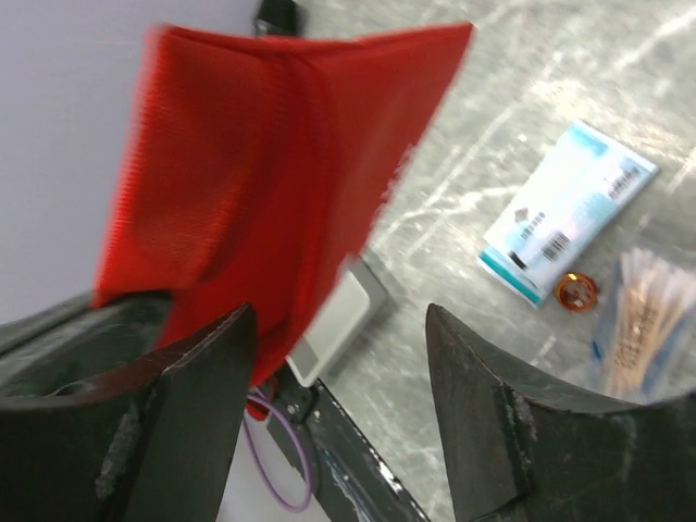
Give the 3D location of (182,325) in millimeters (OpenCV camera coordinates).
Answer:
(-63, 24, 153)

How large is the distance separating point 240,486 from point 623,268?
57.3 cm

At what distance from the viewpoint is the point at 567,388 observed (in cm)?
7.7

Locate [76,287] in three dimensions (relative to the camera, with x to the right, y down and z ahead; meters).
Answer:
(-0.427, 0.044, 0.647)

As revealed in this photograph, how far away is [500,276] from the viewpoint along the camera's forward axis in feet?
1.08

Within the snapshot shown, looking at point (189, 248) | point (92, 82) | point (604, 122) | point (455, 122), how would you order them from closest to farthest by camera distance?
point (189, 248) < point (604, 122) < point (455, 122) < point (92, 82)

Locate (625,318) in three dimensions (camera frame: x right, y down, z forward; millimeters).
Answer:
(169, 37, 266)

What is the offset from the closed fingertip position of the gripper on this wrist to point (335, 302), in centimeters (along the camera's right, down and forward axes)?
(-1.7, 2.9, 31.2)

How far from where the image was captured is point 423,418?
388 mm

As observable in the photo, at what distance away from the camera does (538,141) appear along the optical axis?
1.007 feet

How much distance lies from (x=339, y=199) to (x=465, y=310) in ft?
0.82

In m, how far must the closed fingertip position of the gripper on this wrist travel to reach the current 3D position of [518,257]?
0.21

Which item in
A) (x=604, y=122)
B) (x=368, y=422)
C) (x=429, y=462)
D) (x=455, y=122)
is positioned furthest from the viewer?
(x=368, y=422)

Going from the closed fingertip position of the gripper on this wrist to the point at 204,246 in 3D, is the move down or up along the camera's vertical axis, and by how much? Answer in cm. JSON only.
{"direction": "up", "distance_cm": 2.2}

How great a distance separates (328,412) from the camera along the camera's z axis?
1.560ft

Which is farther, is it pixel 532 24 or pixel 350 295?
pixel 350 295

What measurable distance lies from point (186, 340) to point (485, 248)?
27.5 centimetres

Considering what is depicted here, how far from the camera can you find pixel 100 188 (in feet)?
1.92

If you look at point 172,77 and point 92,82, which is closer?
point 172,77

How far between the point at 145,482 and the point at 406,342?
0.34 metres

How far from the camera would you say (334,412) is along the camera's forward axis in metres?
0.47

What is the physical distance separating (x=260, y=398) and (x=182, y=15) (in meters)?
0.48

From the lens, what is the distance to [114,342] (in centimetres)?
14.0

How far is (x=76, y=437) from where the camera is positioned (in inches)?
2.15

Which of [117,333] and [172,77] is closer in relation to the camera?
[172,77]

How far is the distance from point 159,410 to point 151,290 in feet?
0.24

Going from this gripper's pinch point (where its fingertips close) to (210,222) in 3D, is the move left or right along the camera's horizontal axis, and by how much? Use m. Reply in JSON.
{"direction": "left", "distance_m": 0.034}
